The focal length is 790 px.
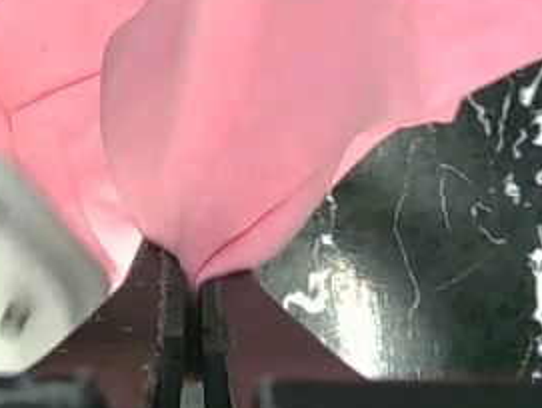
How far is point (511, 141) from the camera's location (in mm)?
369

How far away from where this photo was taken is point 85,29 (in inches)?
14.25

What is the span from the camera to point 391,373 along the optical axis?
39.6 centimetres

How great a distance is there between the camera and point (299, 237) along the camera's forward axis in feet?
1.256

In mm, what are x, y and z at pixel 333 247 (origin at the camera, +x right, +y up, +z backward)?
(29, -20, -383)

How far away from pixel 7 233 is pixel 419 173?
254 millimetres

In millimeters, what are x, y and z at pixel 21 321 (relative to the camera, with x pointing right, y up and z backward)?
(-48, -23, -150)

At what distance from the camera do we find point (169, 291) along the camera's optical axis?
108 mm

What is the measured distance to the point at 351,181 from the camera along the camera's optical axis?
0.375 m

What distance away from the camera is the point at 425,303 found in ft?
1.271

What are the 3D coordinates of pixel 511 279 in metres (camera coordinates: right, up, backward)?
(0.112, -0.035, -0.383)

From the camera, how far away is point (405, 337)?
1.285 ft

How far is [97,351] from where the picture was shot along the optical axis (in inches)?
3.44

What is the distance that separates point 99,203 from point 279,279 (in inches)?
3.73

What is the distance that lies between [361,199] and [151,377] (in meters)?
0.303
